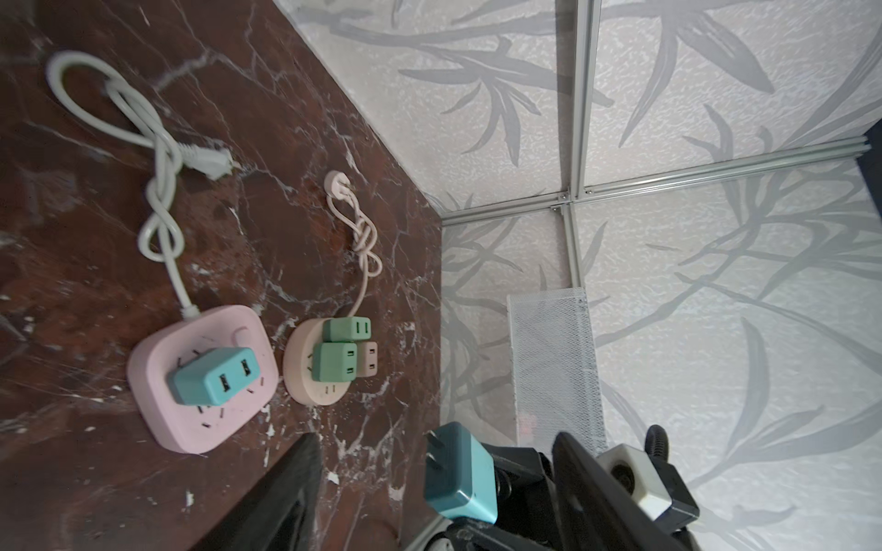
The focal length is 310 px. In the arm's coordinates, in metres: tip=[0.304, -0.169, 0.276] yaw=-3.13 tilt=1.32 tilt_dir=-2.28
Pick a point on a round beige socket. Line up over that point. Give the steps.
Round beige socket: at (329, 394)
Spot straight below the gripper: (10, 429)
Gap right in the picture ≈ 0.238 m
Gap up in the picture ≈ 0.017 m
Picture right, in the arm's axes = (cos(yaw), sin(yaw)) = (cos(-3.13), sin(-3.13)) = (-1.000, -0.012)
Picture up, in the arm's axes = (-sin(yaw), cos(yaw)) = (0.012, -1.000)
Move = gap right × picture right + gap up × picture up = 0.238 × (-1.000, -0.012) + 0.017 × (0.012, -1.000) = (-0.238, -0.020) m
Target = tip + move = (0.304, -0.169) + (-0.238, -0.020) = (0.066, -0.189) m
Distance to move = √((-0.238)² + (-0.020)²) = 0.239 m
Lined up before moving (within 0.02 m)? 0.239 ≥ 0.02, so no
